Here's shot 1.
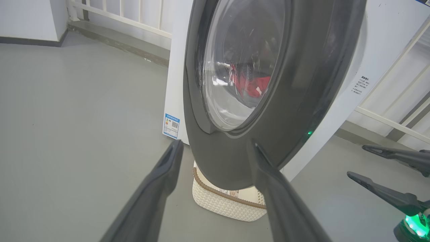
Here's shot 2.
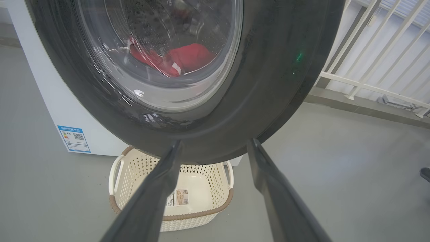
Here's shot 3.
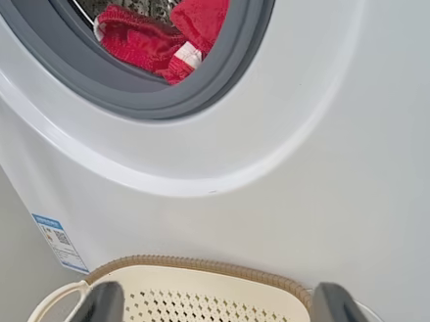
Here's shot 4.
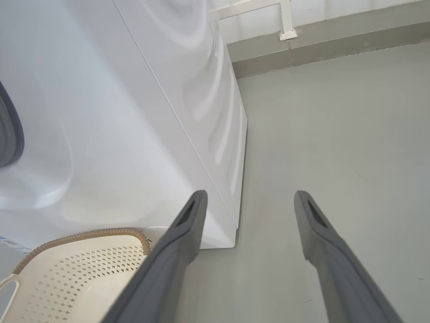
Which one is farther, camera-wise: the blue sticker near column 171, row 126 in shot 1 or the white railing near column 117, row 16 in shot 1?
the white railing
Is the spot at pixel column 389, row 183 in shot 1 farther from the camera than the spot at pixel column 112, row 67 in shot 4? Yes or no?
yes
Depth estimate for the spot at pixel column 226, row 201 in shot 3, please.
45.5 cm
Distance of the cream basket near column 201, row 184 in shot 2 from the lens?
54.5 cm
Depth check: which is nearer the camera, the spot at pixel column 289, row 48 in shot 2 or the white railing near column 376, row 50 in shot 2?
the spot at pixel column 289, row 48 in shot 2
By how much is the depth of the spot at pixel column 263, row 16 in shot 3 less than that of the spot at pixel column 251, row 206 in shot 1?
7.6 cm
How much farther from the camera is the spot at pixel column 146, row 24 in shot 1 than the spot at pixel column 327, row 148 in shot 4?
83.7 cm
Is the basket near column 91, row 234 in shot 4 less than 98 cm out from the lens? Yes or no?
yes
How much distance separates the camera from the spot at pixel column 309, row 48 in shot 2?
15.2 cm
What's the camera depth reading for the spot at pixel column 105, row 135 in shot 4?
23.4 cm
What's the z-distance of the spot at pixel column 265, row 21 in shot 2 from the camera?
16.3 cm
